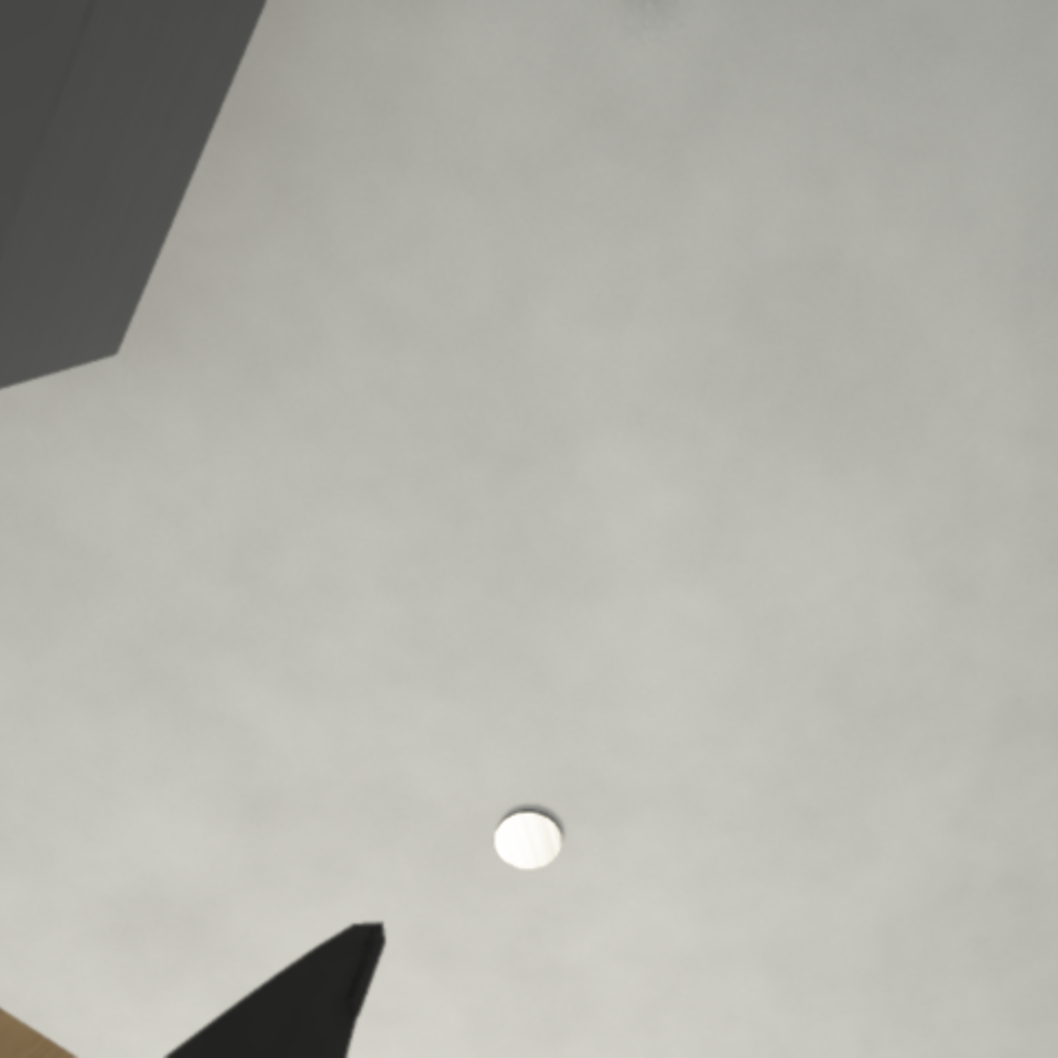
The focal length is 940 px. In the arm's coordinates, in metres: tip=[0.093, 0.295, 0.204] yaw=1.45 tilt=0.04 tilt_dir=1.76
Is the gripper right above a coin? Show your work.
Coin: pixel (527, 838)
Going straight down, the gripper lands at: (685, 608)
Gap right in the image: about -0.048 m
Gap up in the image: about -0.071 m
Image right, in the arm's axes = (cos(yaw), sin(yaw)) = (cos(1.45), sin(1.45)) = (0.121, 0.993)
Image up, in the arm's axes = (-sin(yaw), cos(yaw)) = (-0.993, 0.121)
Move = gap right * image right + gap up * image up = -0.048 * (0.121, 0.993) + (-0.071) * (-0.993, 0.121) = (0.065, -0.056) m
Goal = tip + move = (0.093, 0.295) + (0.065, -0.056) = (0.158, 0.239) m
Distance to move = sqrt(0.065^2 + (-0.056)^2) = 0.086 m
Lined up (within 0.02 m)? 0.086 >= 0.02, so no
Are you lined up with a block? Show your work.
Block: pixel (67, 170)
Going straight down, the gripper lands at: (685, 608)
Gap right in the image: about -0.114 m
Gap up in the image: about 0.114 m
Image right, in the arm's axes = (cos(yaw), sin(yaw)) = (cos(1.45), sin(1.45)) = (0.121, 0.993)
Image up, in the arm's axes = (-sin(yaw), cos(yaw)) = (-0.993, 0.121)
Move = gap right * image right + gap up * image up = -0.114 * (0.121, 0.993) + 0.114 * (-0.993, 0.121) = (-0.127, -0.099) m
Goal = tip + move = (0.093, 0.295) + (-0.127, -0.099) = (-0.034, 0.196) m
Distance to move = sqrt((-0.127)^2 + (-0.099)^2) = 0.161 m
Lined up (within 0.02 m)? 0.161 >= 0.02, so no
